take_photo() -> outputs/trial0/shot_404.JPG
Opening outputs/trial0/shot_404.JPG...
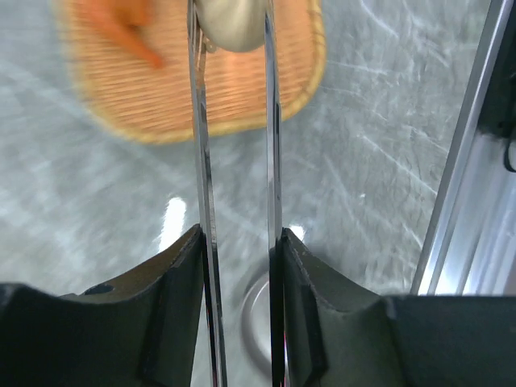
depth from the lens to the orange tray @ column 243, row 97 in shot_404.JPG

The orange tray @ column 243, row 97 in shot_404.JPG sits about 26 cm away.

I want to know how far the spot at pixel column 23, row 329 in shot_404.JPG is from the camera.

I'd say 4 cm.

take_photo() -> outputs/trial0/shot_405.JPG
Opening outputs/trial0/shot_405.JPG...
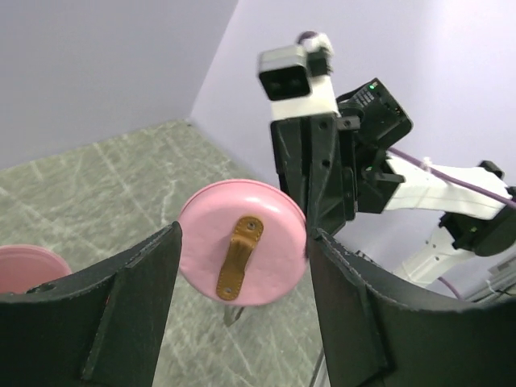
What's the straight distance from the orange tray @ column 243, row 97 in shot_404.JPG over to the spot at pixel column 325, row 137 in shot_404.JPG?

Best guess: 8 cm.

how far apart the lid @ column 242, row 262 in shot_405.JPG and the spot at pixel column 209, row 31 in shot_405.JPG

Best guess: 81 cm.

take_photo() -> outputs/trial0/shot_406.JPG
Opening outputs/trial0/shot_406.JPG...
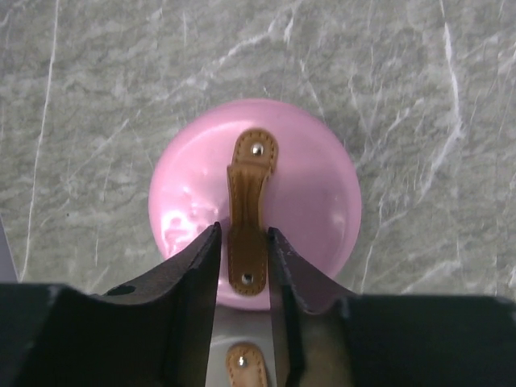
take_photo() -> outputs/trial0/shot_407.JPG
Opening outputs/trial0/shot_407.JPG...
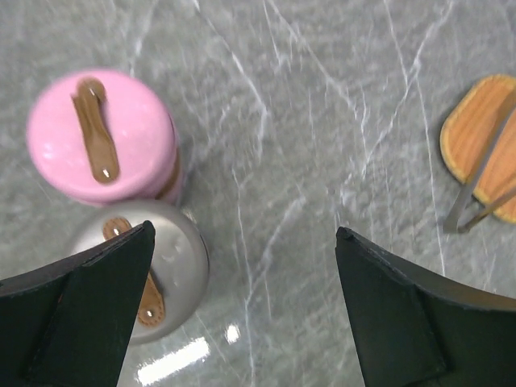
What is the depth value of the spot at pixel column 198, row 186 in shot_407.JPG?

The depth is 41 cm.

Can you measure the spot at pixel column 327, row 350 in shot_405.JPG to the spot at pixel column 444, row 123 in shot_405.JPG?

About 80 cm apart.

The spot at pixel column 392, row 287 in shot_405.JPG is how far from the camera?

The depth is 8 cm.

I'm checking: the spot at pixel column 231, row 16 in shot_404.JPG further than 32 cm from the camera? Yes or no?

No.

